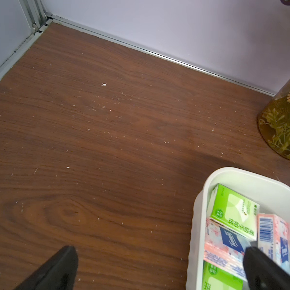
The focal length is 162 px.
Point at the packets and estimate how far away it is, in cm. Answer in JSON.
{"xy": [233, 208], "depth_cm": 24.2}
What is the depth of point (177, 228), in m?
0.244
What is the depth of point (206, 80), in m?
0.418
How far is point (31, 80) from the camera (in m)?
0.306
